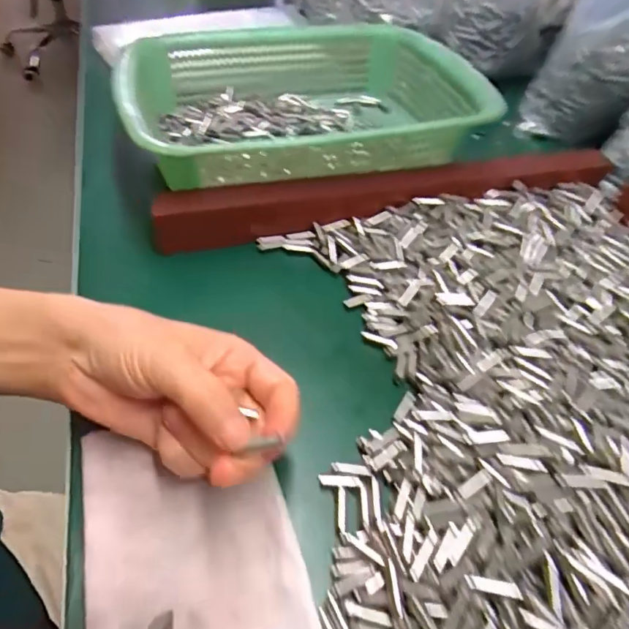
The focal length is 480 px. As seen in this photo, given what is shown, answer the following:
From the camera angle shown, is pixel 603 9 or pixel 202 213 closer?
pixel 202 213

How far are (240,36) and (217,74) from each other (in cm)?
4.3

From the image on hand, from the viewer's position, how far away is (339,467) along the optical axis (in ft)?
0.827

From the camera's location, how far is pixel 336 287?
0.350 metres

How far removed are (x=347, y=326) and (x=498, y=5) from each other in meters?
0.501

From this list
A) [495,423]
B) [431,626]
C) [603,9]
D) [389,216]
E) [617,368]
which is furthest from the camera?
[603,9]

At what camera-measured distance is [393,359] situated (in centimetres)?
30.7

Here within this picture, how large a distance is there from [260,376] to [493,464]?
0.418ft

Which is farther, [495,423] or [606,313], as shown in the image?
[606,313]

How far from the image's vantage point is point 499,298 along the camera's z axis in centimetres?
32.6

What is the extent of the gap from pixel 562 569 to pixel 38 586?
33.5 centimetres

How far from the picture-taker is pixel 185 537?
0.740ft

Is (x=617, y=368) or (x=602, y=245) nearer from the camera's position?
(x=617, y=368)

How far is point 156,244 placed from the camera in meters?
0.343

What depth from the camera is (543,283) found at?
13.28 inches

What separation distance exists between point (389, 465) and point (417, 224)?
19.8cm

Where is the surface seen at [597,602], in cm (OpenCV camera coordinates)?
(11.3, 11.5, 20.1)

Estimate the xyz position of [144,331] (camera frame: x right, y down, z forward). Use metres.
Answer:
(-0.078, 0.008, 0.218)

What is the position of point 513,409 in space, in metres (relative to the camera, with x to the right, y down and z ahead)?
(0.110, 0.052, 0.271)

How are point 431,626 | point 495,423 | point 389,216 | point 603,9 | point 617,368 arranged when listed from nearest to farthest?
point 431,626 → point 495,423 → point 617,368 → point 389,216 → point 603,9

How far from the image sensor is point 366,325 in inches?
12.65

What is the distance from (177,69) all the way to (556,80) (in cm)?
39.2

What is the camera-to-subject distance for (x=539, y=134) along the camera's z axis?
0.534 m
